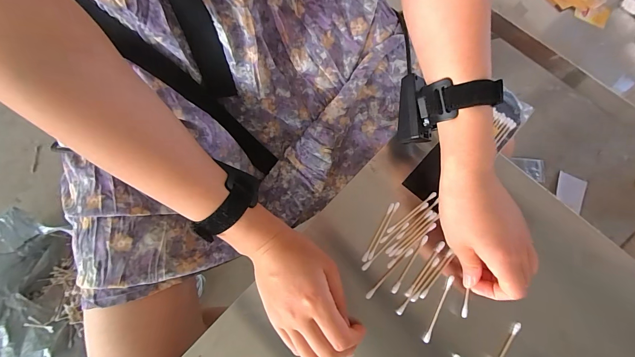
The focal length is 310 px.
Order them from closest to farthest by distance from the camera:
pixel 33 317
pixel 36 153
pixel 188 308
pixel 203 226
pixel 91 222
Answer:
pixel 203 226
pixel 91 222
pixel 188 308
pixel 33 317
pixel 36 153

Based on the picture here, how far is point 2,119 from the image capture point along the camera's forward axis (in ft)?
3.083

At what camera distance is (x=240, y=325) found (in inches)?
12.64

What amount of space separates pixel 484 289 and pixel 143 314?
13.39 inches

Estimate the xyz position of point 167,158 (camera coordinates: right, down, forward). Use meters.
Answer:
(-0.112, -0.015, 0.227)

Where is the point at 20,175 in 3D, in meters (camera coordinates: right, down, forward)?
(-0.831, -0.008, 0.854)

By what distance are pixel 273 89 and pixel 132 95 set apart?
0.618ft

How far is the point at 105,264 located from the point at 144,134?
0.555ft

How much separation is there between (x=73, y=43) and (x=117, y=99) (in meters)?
0.037

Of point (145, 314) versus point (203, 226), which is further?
point (145, 314)

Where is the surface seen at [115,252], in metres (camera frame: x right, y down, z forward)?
(-0.201, 0.073, 0.303)

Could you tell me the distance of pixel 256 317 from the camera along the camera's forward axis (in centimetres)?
33.2

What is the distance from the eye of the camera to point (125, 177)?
226 mm

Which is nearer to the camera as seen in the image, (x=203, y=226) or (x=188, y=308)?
(x=203, y=226)

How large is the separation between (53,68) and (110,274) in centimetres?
20.8

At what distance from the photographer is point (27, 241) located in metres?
0.726

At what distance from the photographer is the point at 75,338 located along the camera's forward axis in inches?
25.82

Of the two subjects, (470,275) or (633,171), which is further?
(633,171)

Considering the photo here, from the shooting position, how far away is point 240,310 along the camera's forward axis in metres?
0.325

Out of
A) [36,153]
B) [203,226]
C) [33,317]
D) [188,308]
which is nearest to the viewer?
[203,226]

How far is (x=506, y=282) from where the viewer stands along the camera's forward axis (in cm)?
26.7

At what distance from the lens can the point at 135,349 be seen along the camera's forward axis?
300mm

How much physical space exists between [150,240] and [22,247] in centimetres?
66.4
